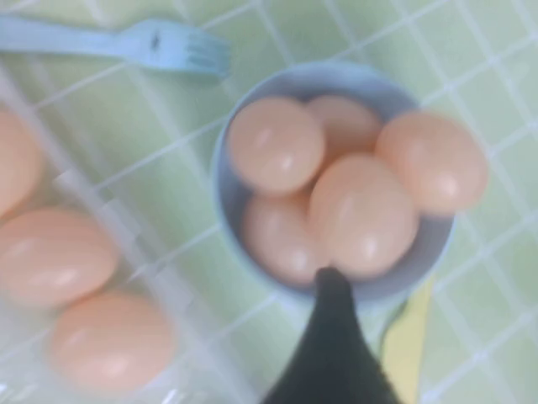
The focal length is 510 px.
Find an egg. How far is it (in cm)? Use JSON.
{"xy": [275, 139], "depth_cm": 20.8}
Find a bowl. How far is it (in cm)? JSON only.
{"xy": [305, 82], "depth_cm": 24.6}
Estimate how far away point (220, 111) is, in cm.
27.6
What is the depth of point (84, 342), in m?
0.214
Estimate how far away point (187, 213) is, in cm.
26.6
